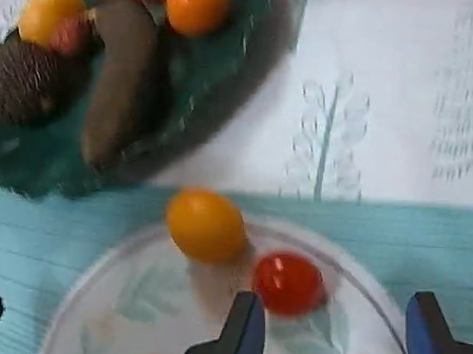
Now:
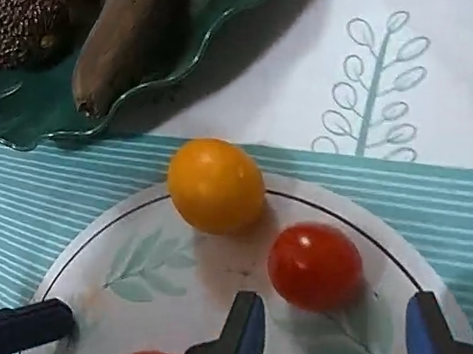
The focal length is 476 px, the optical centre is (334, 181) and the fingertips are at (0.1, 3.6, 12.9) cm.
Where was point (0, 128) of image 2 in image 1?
[7, 180]
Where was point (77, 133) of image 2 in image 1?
[81, 185]
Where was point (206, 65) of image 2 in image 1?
[190, 127]
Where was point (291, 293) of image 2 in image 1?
[270, 305]
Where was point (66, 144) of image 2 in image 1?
[71, 194]
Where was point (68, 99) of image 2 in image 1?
[72, 158]
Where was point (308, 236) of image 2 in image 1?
[281, 260]
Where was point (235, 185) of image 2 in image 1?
[222, 221]
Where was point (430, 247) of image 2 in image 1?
[376, 265]
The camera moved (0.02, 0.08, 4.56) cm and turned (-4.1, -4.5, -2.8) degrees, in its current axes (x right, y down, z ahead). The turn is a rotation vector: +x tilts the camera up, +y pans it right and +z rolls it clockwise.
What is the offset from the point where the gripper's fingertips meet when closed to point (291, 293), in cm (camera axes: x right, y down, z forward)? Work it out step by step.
Same point in image 1: (270, 305)
Lens distortion: too large to triangulate
Depth by eye ≈ 13.6 cm
Right of the camera = (x − centre x) × depth ÷ focal length = (291 − 334) × 13.6 ÷ 476 = -1.2 cm
Down from the camera = (y − centre y) × depth ÷ focal length = (293 − 181) × 13.6 ÷ 476 = 3.2 cm
From the fingertips = (right, down, depth) − fingertips = (-1.2, 3.2, 13.6) − (0.1, 3.6, 12.9) = (-1.3, -0.4, 0.7) cm
Between the fingers? maybe
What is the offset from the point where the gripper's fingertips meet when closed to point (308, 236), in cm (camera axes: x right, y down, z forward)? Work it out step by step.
Same point in image 1: (281, 260)
Lens distortion: too large to triangulate
Depth by eye ≈ 13.6 cm
Right of the camera = (x − centre x) × depth ÷ focal length = (308 − 334) × 13.6 ÷ 476 = -0.7 cm
Down from the camera = (y − centre y) × depth ÷ focal length = (236 − 181) × 13.6 ÷ 476 = 1.6 cm
From the fingertips = (right, down, depth) − fingertips = (-0.7, 1.6, 13.6) − (0.1, 3.6, 12.9) = (-0.8, -2.0, 0.7) cm
Between the fingers? no
